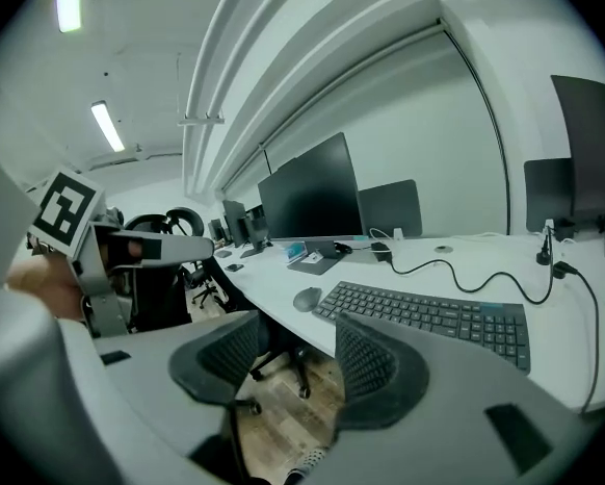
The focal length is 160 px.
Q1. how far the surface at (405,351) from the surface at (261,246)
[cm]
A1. Around 129.2 cm.

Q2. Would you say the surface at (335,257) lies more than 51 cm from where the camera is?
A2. Yes.

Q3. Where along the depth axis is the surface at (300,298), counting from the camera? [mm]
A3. Around 415 mm.

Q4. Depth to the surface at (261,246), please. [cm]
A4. Around 128.1 cm.

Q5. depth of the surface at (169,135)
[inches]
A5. Around 85.7 in.

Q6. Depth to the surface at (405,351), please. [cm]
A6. Around 4.7 cm.

